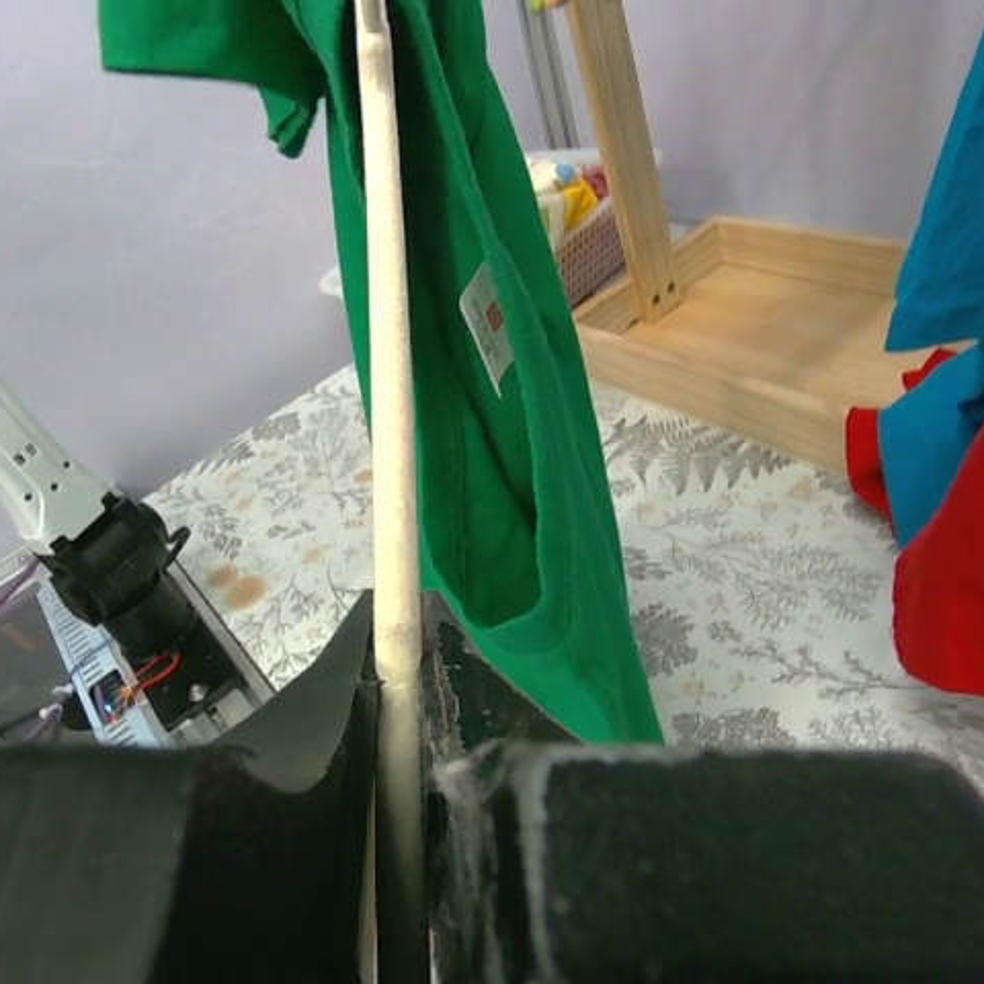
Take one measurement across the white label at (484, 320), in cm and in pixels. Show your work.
Real span ≈ 2.9 cm
Opposite edges: (472, 279), (502, 378)
Apparent span = √((502 - 472)² + (378 - 279)²) = 103 px
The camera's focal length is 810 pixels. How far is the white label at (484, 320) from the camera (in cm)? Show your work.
Depth = focal length × real span / apparent span = 810 × 2.9 / 103 = 22.8 cm
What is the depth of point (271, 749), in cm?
7.6
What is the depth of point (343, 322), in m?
1.016
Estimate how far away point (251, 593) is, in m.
0.705
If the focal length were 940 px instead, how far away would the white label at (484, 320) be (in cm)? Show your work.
Depth = focal length × real span / apparent span = 940 × 2.9 / 103 = 26.5 cm
